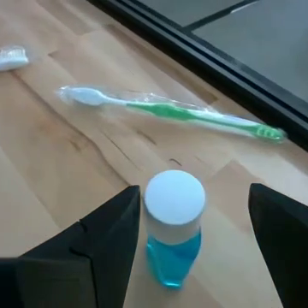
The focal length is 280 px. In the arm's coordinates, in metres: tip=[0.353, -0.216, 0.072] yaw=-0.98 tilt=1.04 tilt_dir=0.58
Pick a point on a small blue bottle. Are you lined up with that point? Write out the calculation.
Small blue bottle: at (174, 226)
Going straight down, the gripper lands at: (200, 200)
Gap right in the picture ≈ -0.010 m
Gap up in the picture ≈ -0.014 m
Picture right, in the arm's axes = (cos(yaw), sin(yaw)) = (cos(-0.98), sin(-0.98)) = (0.557, -0.830)
Picture up, in the arm's axes = (-sin(yaw), cos(yaw)) = (0.830, 0.557)
Move = gap right × picture right + gap up × picture up = -0.010 × (0.557, -0.830) + (-0.014) × (0.830, 0.557) = (-0.017, 0.001) m
Goal = tip + move = (0.353, -0.216) + (-0.017, 0.001) = (0.336, -0.215) m
Distance to move = √((-0.017)² + 0.001²) = 0.017 m
Lined up (within 0.02 m)? 0.017 < 0.02, so yes
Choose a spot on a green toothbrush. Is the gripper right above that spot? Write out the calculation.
Green toothbrush: at (176, 109)
Going straight down, the gripper lands at: (200, 200)
Gap right in the picture ≈ -0.007 m
Gap up in the picture ≈ 0.122 m
Picture right, in the arm's axes = (cos(yaw), sin(yaw)) = (cos(-0.98), sin(-0.98)) = (0.557, -0.830)
Picture up, in the arm's axes = (-sin(yaw), cos(yaw)) = (0.830, 0.557)
Move = gap right × picture right + gap up × picture up = -0.007 × (0.557, -0.830) + 0.122 × (0.830, 0.557) = (0.097, 0.074) m
Goal = tip + move = (0.353, -0.216) + (0.097, 0.074) = (0.450, -0.142) m
Distance to move = √(0.097² + 0.074²) = 0.122 m
Lined up (within 0.02 m)? 0.122 ≥ 0.02, so no
